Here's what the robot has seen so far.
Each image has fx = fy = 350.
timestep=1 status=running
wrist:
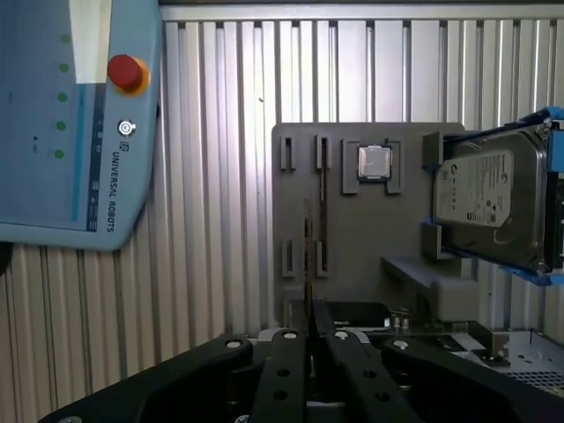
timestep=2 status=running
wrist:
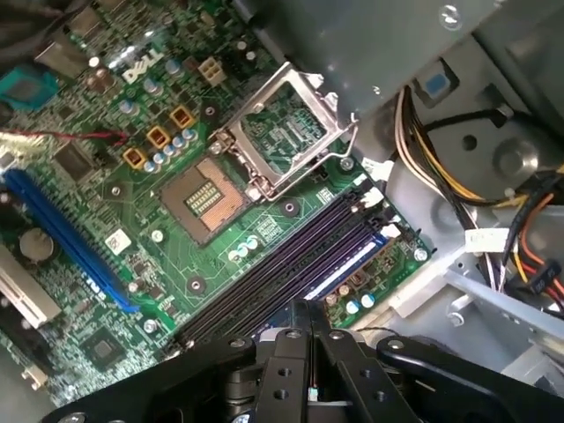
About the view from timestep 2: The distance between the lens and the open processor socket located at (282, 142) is 20.9 cm.
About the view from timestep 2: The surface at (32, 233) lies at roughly 20.6 cm from the camera.
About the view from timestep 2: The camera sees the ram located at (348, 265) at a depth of 19.5 cm.
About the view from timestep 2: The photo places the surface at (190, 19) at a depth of 20.4 cm.
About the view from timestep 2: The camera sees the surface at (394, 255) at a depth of 21.5 cm.
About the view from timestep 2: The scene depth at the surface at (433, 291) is 22.2 cm.
